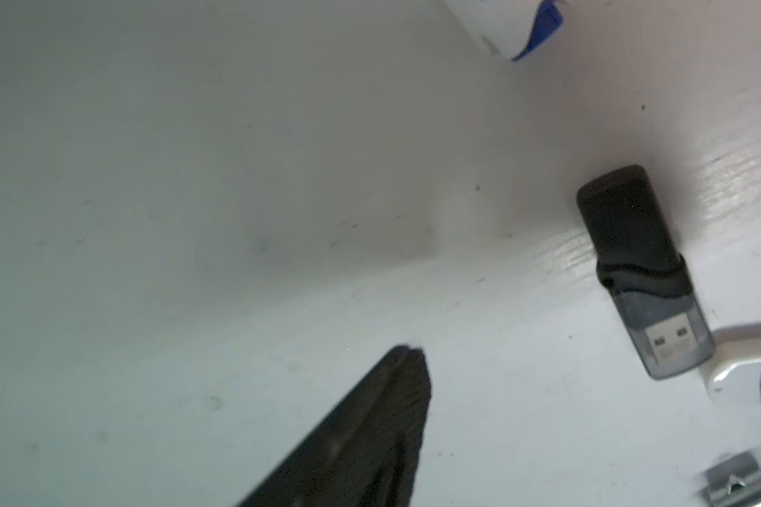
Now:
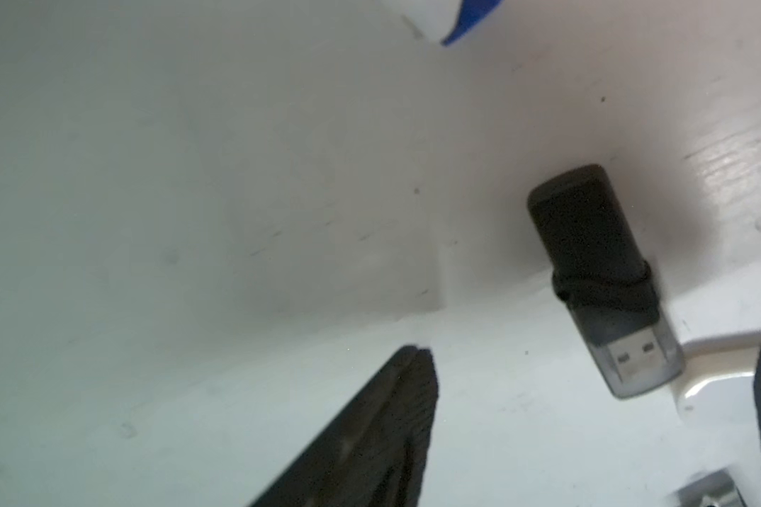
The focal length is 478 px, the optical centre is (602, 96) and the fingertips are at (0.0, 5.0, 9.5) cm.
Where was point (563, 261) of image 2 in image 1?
[607, 252]
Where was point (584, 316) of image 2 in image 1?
[625, 302]
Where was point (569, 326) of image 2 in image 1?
[611, 310]
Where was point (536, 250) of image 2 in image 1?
[583, 242]
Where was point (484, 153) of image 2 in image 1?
[539, 154]
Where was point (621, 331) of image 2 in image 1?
[657, 316]
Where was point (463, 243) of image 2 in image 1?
[517, 236]
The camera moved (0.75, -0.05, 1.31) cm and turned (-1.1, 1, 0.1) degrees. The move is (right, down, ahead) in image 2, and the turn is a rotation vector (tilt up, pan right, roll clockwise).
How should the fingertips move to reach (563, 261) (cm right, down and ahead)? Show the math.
In image 1: (607, 252)
Lens distortion: small
Without the rotation = (607, 252) rotated by (1.1, -1, -0.1) degrees = (599, 242)
Disparity in x = 599 - 563 = 36 px
Pixels from centre = 599 - 602 = -3 px
Depth = (focal length · move right - pixels from centre · move ahead) / disparity = (478 · 0.75 - (-3) · 1.31) / 36 = (358.5 - (-3.93)) / 36 = 362.43 / 36 = 10.1 cm
Right of the camera ≈ -0.8 cm
Down from the camera ≈ 3.3 cm
From the fingertips = (right, down, depth) - fingertips = (-0.8, 3.3, 10.1) - (0.0, 5.0, 9.5) = (-0.8, -1.7, 0.6) cm
Would the fingertips close on that exact spot? maybe
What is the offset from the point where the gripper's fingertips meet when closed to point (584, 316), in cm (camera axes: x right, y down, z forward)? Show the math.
In image 1: (625, 302)
Lens distortion: small
Without the rotation = (625, 302) rotated by (1.1, -1, -0.1) degrees = (617, 291)
Disparity in x = 617 - 584 = 33 px
Pixels from centre = 617 - 602 = 15 px
Depth = (focal length · move right - pixels from centre · move ahead) / disparity = (478 · 0.75 - 15 · 1.31) / 33 = (358.5 - 19.65) / 33 = 338.85 / 33 = 10.3 cm
Right of the camera ≈ -0.4 cm
Down from the camera ≈ 4.4 cm
From the fingertips = (right, down, depth) - fingertips = (-0.4, 4.4, 10.3) - (0.0, 5.0, 9.5) = (-0.4, -0.6, 0.8) cm
Would the fingertips close on that exact spot? maybe
